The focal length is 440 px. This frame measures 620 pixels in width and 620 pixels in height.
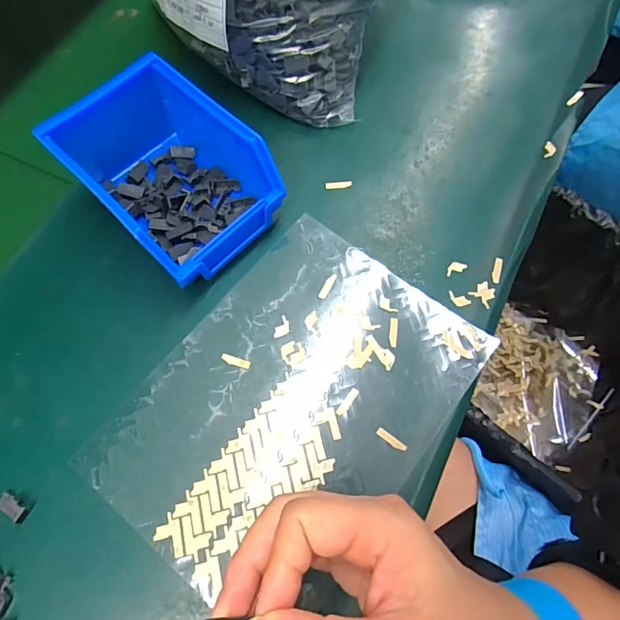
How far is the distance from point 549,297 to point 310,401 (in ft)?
1.779

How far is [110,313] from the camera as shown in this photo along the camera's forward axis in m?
0.328

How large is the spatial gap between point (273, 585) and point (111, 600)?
0.562ft

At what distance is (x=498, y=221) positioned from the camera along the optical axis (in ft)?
1.183

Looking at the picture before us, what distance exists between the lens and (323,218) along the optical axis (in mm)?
361

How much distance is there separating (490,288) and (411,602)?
24.1cm

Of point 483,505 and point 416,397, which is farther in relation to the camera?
point 483,505

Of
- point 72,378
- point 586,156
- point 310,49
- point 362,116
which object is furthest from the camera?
point 586,156

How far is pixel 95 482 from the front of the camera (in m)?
0.289

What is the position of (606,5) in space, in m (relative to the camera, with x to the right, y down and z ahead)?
(0.303, -0.312, 0.449)

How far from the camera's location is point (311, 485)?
28.7 cm

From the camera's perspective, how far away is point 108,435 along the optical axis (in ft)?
0.979

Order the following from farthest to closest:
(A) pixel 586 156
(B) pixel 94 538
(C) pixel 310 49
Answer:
(A) pixel 586 156 → (C) pixel 310 49 → (B) pixel 94 538

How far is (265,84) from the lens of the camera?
14.79 inches

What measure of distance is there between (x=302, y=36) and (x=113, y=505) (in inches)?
14.41

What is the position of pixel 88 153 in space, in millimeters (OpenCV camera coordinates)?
(-173, -122, 343)

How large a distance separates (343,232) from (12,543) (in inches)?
12.27

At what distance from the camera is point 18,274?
13.33 inches

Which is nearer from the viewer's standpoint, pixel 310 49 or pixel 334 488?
pixel 334 488

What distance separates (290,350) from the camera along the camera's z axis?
320 mm

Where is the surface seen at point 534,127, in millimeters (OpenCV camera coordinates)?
(204, -166, 399)

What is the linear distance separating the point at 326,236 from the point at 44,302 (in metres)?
0.222
